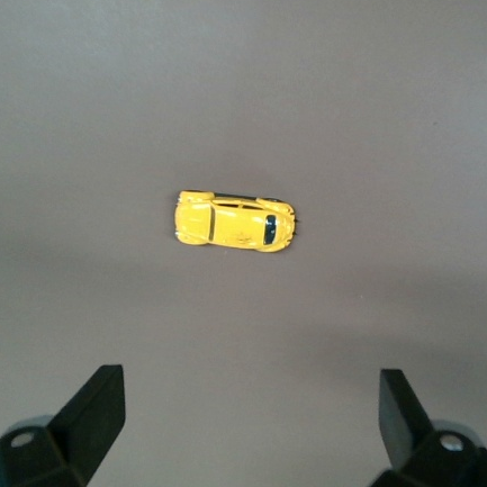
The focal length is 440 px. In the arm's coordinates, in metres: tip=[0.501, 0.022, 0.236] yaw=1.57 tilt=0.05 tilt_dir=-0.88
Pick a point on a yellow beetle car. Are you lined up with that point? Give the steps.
Yellow beetle car: pixel (225, 219)
Going straight down, the gripper lands at: (279, 248)
Gap right in the image ≈ -0.045 m
Gap up in the image ≈ 0.029 m
Image right, in the arm's axes = (cos(yaw), sin(yaw)) = (cos(1.57), sin(1.57)) = (0.001, 1.000)
Image up, in the arm's axes = (-sin(yaw), cos(yaw)) = (-1.000, 0.001)
Move = gap right × image right + gap up × image up = -0.045 × (0.001, 1.000) + 0.029 × (-1.000, 0.001) = (-0.029, -0.045) m
Goal = tip + move = (0.501, 0.022) + (-0.029, -0.045) = (0.472, -0.023) m
Length of the move = √((-0.029)² + (-0.045)²) = 0.054 m
Lined up (within 0.02 m)? 0.054 ≥ 0.02, so no
